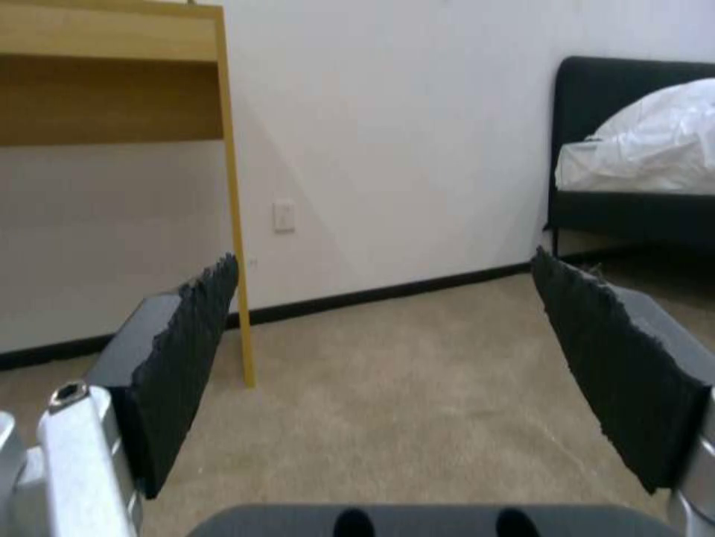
Going by depth from the camera, is the spot at (157, 212) the nearer one relative to the spot at (539, 211)? Write 1 for yes and 0 for no.
Answer: 1
If I drew a straight line from the spot at (93, 171) to the spot at (539, 211), how long would it be in m?
Answer: 2.01 m
Who is nearer to the camera, the spot at (407, 266) or the spot at (93, 171)?
Answer: the spot at (93, 171)
Estimate the real-world distance between the spot at (299, 283) and the spot at (383, 169). Give it in m.
Answer: 0.53 m
